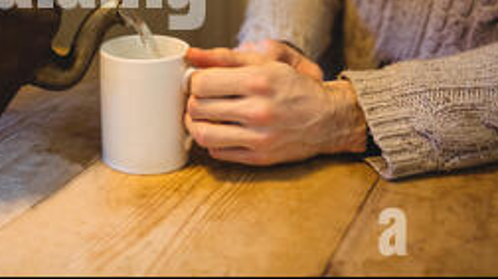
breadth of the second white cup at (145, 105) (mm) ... 66
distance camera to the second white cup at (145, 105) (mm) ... 937
